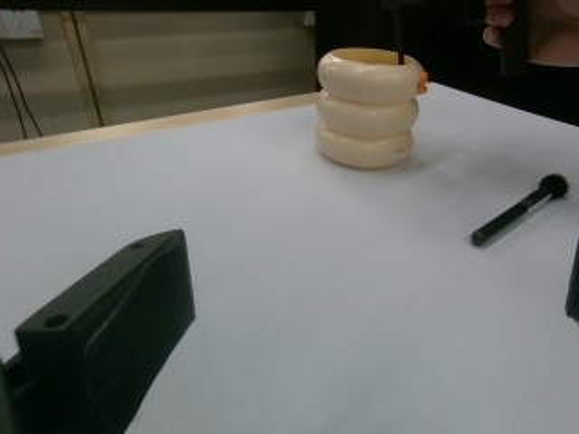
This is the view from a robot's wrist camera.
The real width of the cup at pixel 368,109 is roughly 9.8cm.
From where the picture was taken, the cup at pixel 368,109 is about 35.6cm away.
